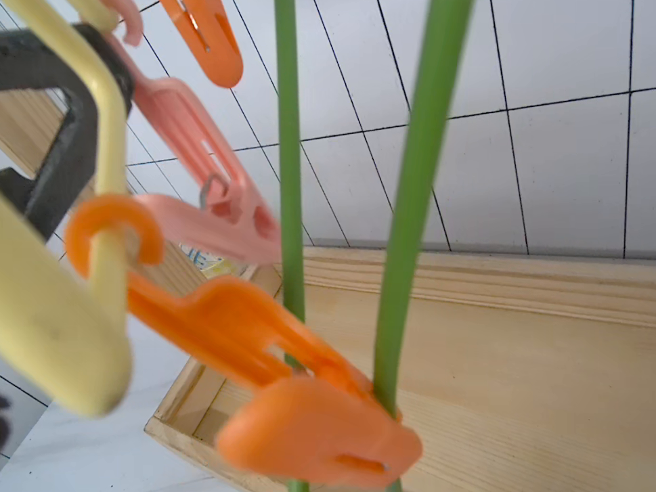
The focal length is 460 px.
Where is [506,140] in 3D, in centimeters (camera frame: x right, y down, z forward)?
(14.6, -7.9, 39.8)

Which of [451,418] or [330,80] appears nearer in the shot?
[451,418]

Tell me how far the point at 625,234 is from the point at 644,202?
3.5 cm

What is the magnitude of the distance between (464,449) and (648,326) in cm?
15.7

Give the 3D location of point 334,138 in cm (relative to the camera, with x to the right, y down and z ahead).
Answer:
(0.5, -9.9, 47.8)

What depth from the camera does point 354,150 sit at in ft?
1.569

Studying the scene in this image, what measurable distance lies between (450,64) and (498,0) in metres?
0.318

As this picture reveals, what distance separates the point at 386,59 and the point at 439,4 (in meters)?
0.360

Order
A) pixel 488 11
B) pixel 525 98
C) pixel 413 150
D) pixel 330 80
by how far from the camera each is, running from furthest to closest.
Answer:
1. pixel 330 80
2. pixel 525 98
3. pixel 488 11
4. pixel 413 150

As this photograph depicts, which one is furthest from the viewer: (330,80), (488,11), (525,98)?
(330,80)

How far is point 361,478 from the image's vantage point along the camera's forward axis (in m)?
0.083

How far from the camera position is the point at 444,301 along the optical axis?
17.16 inches

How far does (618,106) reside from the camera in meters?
0.343

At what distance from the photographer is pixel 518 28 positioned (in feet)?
1.109

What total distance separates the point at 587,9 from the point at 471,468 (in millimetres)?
294

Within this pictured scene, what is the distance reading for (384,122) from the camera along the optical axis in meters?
0.439

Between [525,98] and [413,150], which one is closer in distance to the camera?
[413,150]

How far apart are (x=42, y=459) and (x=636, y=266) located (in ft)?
2.170

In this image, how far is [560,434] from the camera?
316 millimetres

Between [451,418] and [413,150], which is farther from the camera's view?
[451,418]

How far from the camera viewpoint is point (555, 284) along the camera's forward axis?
1.184 ft

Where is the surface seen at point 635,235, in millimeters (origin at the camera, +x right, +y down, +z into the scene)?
(255, -6, 401)

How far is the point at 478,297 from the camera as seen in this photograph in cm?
41.1
